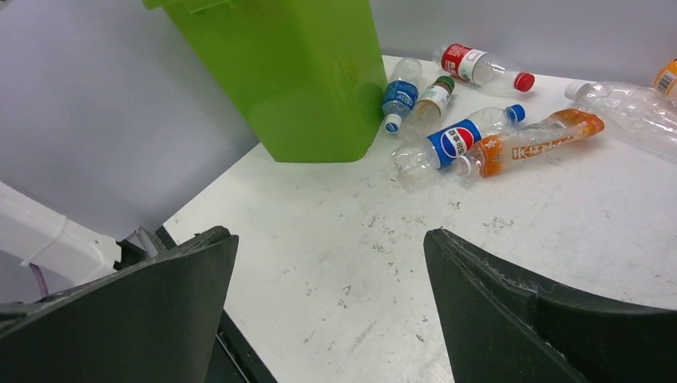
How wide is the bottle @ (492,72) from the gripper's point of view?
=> around 60 millimetres
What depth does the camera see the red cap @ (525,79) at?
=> around 603 millimetres
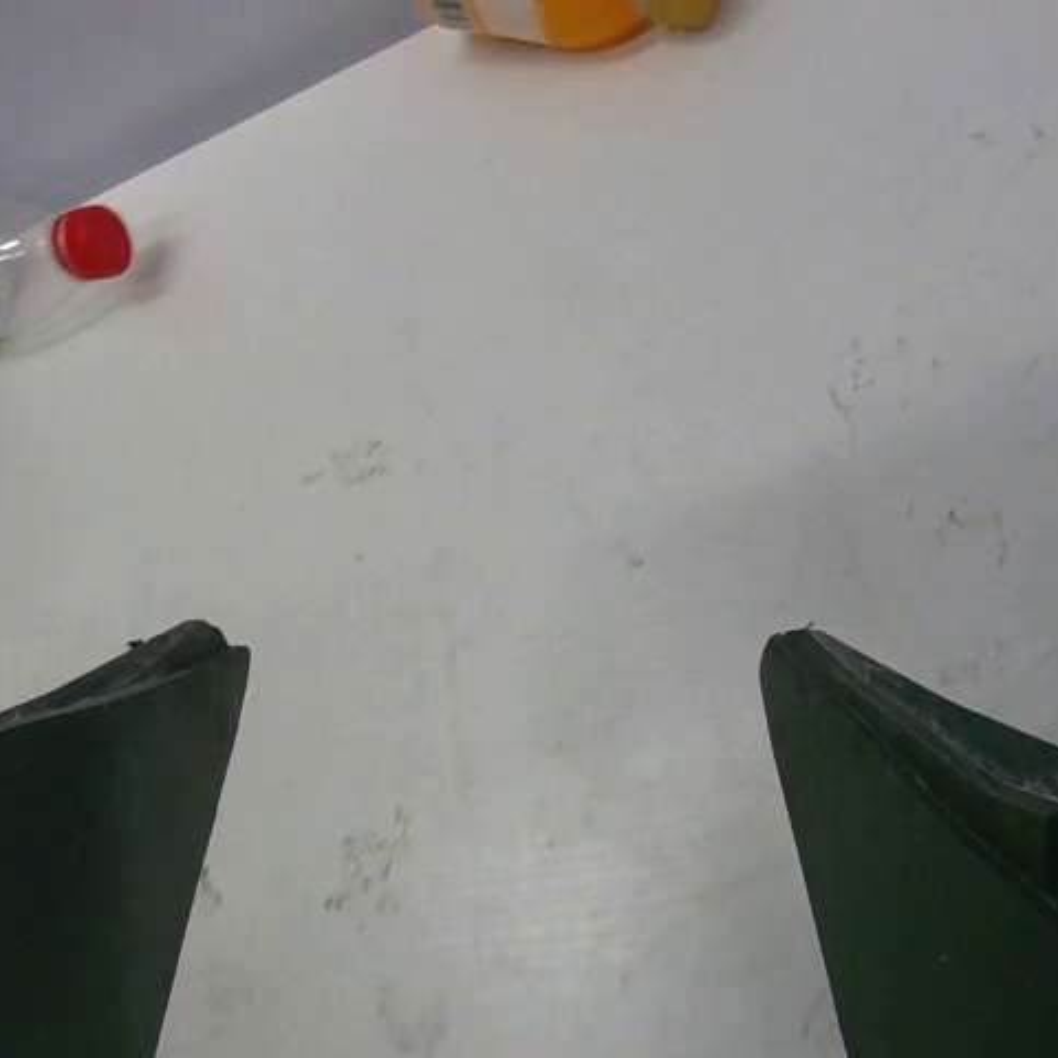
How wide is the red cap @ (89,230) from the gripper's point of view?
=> around 32 millimetres
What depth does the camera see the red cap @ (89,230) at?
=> around 414 millimetres
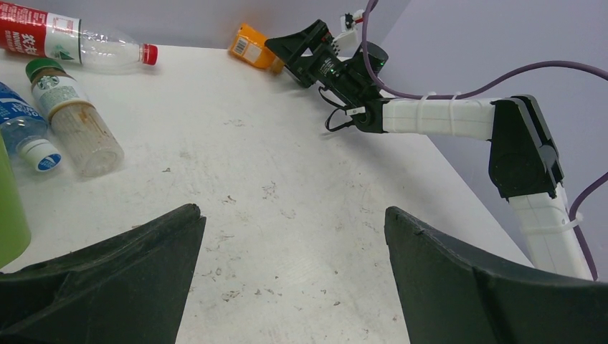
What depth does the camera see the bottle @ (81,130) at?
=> around 360 millimetres
